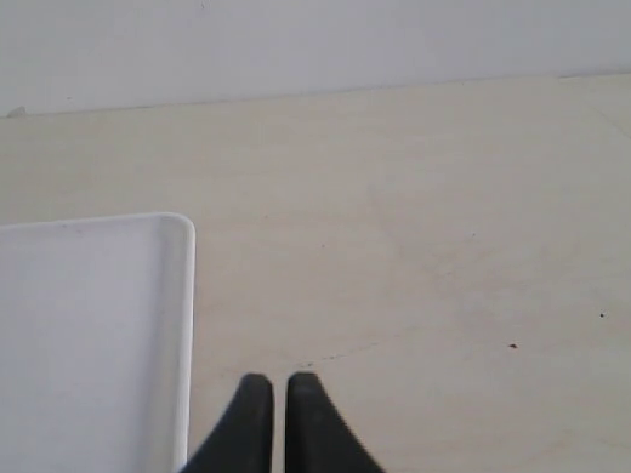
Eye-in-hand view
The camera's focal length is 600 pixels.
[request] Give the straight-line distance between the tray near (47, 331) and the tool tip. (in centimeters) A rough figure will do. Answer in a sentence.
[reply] I estimate 29cm.
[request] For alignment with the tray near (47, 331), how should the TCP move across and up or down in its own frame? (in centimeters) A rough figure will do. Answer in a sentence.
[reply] The gripper should go 14cm left and 10cm down.
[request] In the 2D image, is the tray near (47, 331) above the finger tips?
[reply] Yes.
